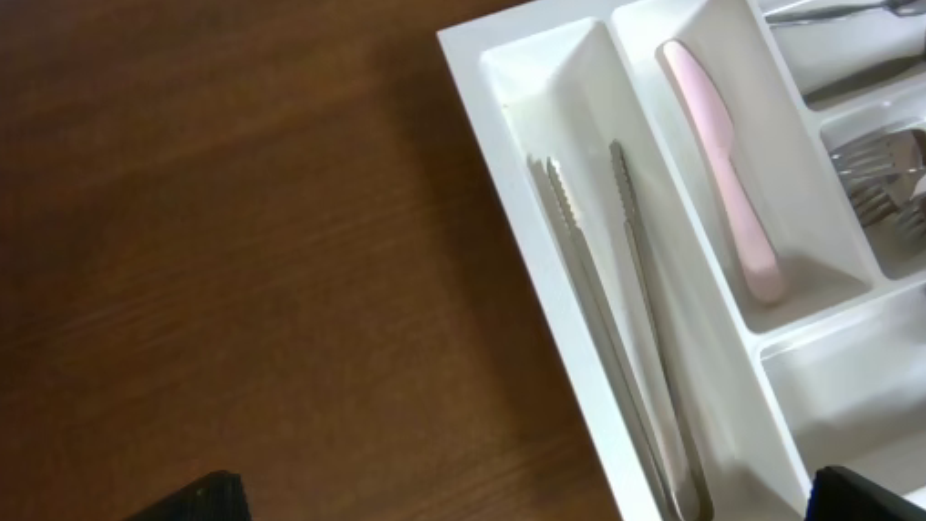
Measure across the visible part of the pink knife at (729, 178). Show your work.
Real size ≈ 17.2 cm
Endpoints: (677, 42), (776, 299)
Apparent size = √((776 - 677)² + (299 - 42)²) = 275 px
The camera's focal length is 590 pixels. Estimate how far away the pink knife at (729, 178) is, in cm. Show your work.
Depth = focal length · real size / apparent size = 590 · 17.2 / 275 = 36.9 cm
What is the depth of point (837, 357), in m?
0.356
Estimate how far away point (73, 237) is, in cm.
35.4
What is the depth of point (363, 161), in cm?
36.7
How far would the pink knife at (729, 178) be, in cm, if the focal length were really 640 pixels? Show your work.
Depth = focal length · real size / apparent size = 640 · 17.2 / 275 = 40.0 cm
